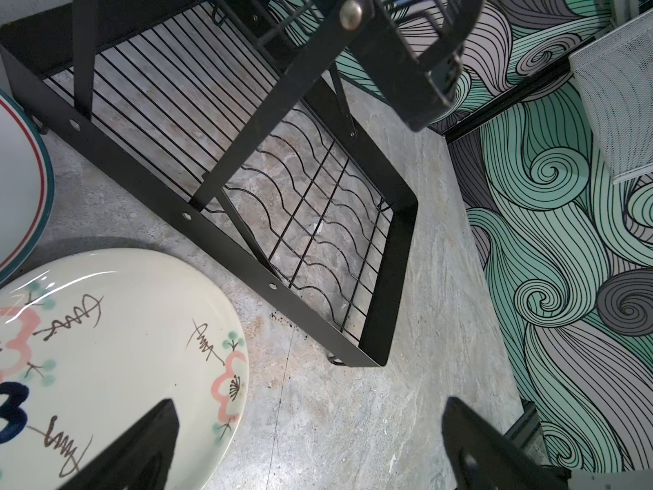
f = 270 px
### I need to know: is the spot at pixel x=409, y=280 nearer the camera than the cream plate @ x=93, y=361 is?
nope

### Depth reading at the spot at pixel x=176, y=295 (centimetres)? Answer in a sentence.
From where the picture was taken, the spot at pixel x=176, y=295 is about 24.7 centimetres away.

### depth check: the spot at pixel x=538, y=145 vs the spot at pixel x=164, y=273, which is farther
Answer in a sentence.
In terms of distance to the camera, between the spot at pixel x=538, y=145 and the spot at pixel x=164, y=273 the larger belongs to the spot at pixel x=538, y=145.

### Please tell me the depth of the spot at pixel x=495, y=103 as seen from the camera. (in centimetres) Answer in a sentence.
Seen from the camera, the spot at pixel x=495, y=103 lies at a depth of 79.8 centimetres.

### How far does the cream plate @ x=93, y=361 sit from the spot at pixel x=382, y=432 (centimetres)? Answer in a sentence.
The distance of the spot at pixel x=382, y=432 from the cream plate @ x=93, y=361 is about 34.5 centimetres.

